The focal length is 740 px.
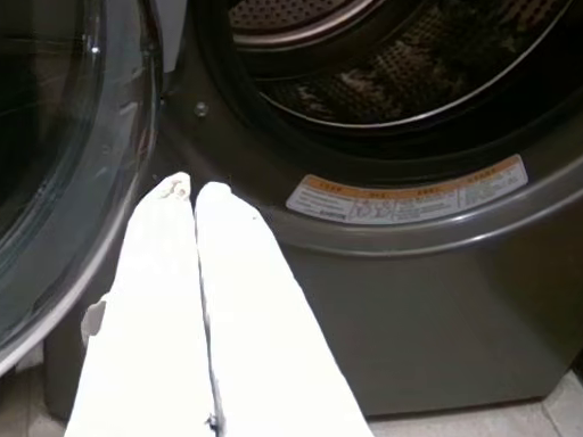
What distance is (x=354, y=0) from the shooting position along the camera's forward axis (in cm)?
117.4

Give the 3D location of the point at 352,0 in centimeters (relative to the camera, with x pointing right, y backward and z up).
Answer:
(8.3, -117.3, 32.9)

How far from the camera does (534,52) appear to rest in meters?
0.820

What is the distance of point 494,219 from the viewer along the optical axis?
789 mm

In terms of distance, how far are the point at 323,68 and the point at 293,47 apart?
59 mm

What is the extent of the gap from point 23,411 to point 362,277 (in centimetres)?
43.6

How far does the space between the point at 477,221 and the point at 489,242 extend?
25 mm

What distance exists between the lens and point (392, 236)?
765 millimetres

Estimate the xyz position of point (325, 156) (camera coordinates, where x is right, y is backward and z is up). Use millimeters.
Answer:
(26, -703, 57)

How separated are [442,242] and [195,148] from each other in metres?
0.275

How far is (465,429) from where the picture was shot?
980 mm

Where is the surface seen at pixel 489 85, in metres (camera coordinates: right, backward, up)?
(0.195, -0.830, 0.136)

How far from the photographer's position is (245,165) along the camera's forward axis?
68.5 centimetres

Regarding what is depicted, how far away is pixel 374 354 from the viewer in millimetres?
858

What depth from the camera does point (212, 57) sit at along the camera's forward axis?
2.017 ft

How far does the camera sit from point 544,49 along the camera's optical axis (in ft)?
2.671
